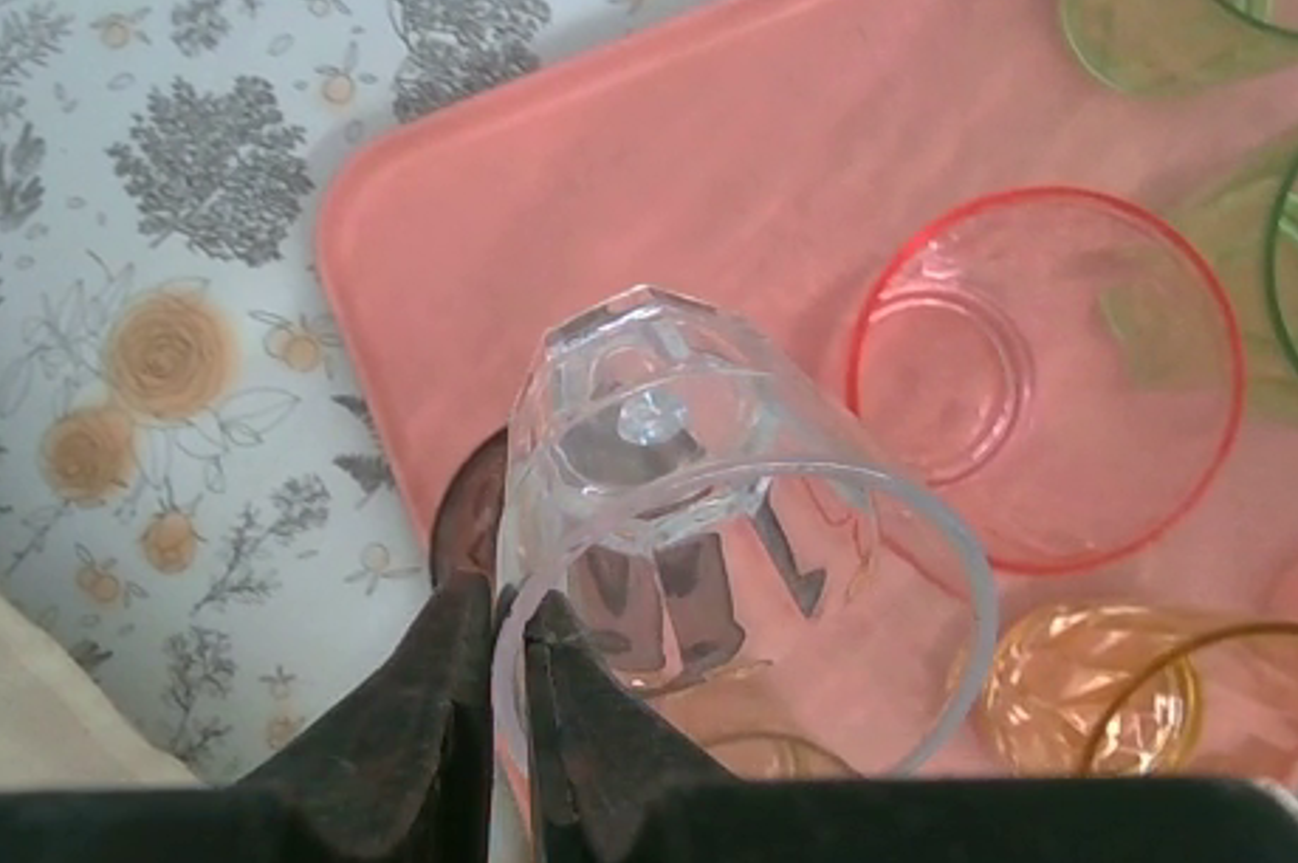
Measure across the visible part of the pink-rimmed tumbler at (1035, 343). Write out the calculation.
Real size ~ 11.2 cm
Edges: (929, 229), (1189, 508)
Apparent size = sqrt((1189 - 929)**2 + (508 - 229)**2) = 381 px
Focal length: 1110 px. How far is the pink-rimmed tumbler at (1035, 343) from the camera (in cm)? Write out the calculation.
Depth = focal length * real size / apparent size = 1110 * 11.2 / 381 = 32.6 cm
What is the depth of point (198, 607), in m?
0.348
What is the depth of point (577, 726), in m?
0.092
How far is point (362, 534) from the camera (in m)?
0.343
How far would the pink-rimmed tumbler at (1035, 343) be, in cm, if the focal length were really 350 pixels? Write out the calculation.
Depth = focal length * real size / apparent size = 350 * 11.2 / 381 = 10.3 cm
